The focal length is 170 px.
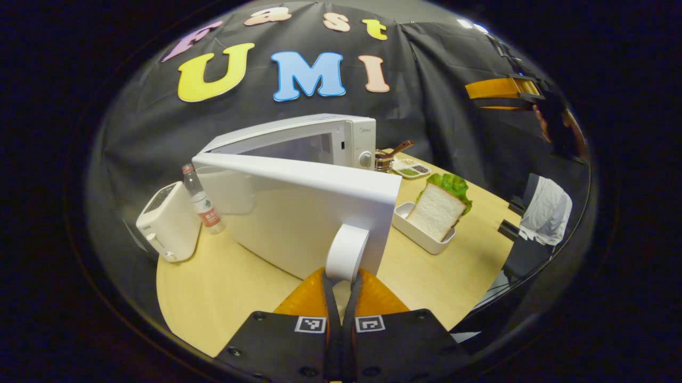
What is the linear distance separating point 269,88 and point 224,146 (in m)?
0.486

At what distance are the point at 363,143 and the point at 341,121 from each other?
90 millimetres

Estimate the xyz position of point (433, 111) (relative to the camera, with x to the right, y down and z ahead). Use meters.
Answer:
(0.596, -0.604, 0.839)

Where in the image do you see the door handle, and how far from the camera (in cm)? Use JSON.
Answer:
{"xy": [346, 252], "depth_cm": 11.3}

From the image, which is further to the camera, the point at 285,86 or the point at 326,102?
the point at 326,102

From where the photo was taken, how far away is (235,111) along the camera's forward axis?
0.512 metres

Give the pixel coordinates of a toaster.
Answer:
(168, 223)

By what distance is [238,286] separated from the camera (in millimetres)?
272

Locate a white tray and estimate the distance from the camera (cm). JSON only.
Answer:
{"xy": [413, 234], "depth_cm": 36.7}

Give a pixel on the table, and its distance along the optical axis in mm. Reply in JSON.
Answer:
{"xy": [224, 287], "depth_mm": 261}

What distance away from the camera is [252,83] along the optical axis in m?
0.483

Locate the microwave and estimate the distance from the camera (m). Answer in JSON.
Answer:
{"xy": [319, 141], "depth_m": 0.467}

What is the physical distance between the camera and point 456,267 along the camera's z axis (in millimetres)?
285

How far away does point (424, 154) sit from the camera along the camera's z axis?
1057 millimetres

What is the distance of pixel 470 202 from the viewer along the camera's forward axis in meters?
0.293

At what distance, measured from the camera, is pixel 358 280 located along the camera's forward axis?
11.2cm

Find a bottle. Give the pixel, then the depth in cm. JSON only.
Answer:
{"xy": [202, 199], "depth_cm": 35.4}

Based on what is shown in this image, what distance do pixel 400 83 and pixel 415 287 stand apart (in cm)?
115.7

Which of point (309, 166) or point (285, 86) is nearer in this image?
point (309, 166)

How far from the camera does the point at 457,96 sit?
0.638 metres

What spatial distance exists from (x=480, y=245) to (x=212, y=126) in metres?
1.008

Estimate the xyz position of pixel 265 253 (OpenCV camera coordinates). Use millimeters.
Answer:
(-139, 123, 278)

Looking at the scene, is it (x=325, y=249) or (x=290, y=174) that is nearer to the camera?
(x=290, y=174)
